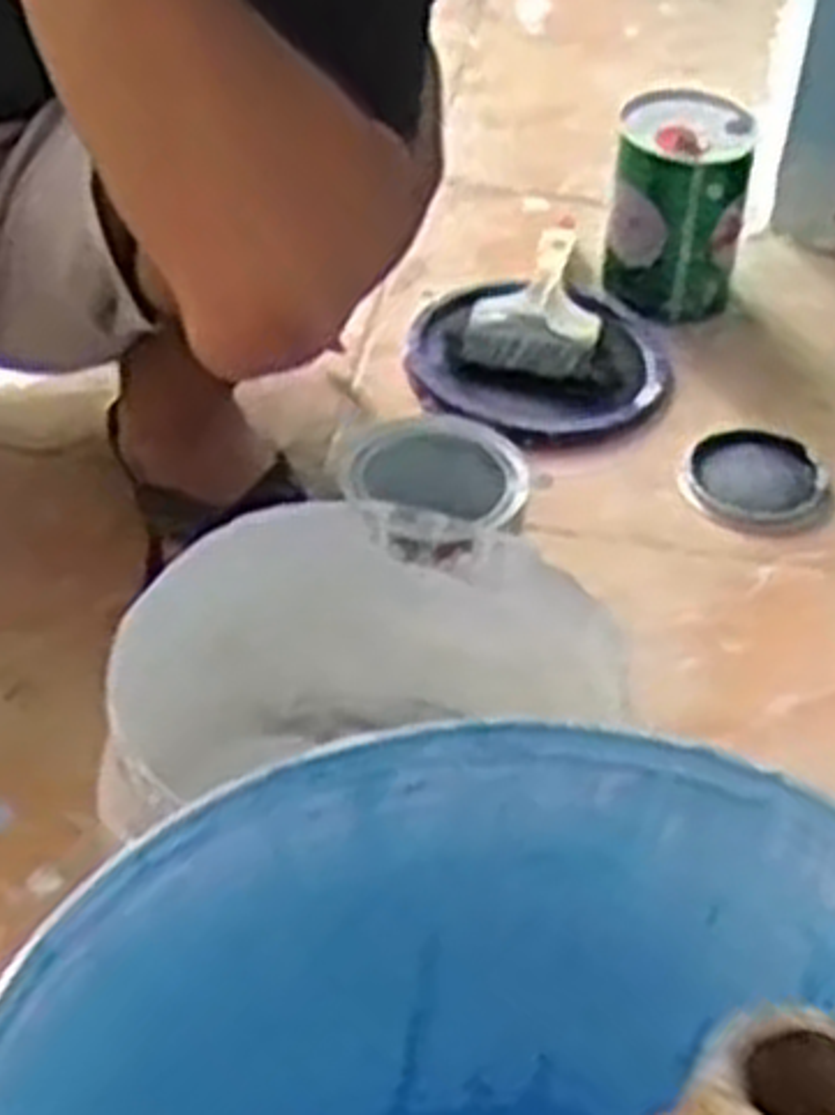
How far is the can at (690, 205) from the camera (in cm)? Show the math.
Opposite edges: (697, 89), (658, 323)
Physical size ≈ 17.4 cm
Size in the image = √((697 − 658)² + (323 − 89)²) = 237 px
Focal length ≈ 1830 px
Depth = focal length × physical size ÷ size in the image = 1830 × 17.4 ÷ 237 = 134.4 cm
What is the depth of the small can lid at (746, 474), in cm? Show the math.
Opposite edges: (680, 482), (830, 483)
Physical size ≈ 10.1 cm
Size in the image = √((830 − 680)² + (483 − 482)²) = 150 px
Depth = focal length × physical size ÷ size in the image = 1830 × 10.1 ÷ 150 = 123.2 cm
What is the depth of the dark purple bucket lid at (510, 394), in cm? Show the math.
Opposite edges: (418, 314), (658, 410)
Physical size ≈ 18.4 cm
Size in the image = √((658 − 418)² + (410 − 314)²) = 258 px
Depth = focal length × physical size ÷ size in the image = 1830 × 18.4 ÷ 258 = 130.5 cm
